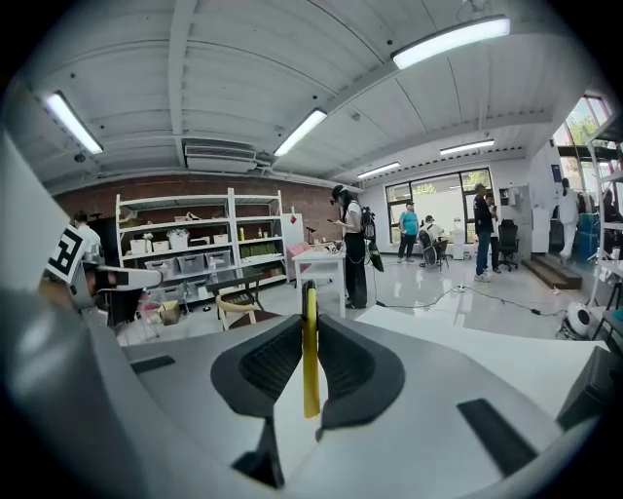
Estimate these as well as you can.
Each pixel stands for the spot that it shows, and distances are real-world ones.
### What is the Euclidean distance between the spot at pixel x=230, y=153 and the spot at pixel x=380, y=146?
3.21 metres

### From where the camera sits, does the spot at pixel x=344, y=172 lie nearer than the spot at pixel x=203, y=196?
no

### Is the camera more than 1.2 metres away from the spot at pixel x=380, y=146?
yes

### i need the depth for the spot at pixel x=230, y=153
2.29 metres

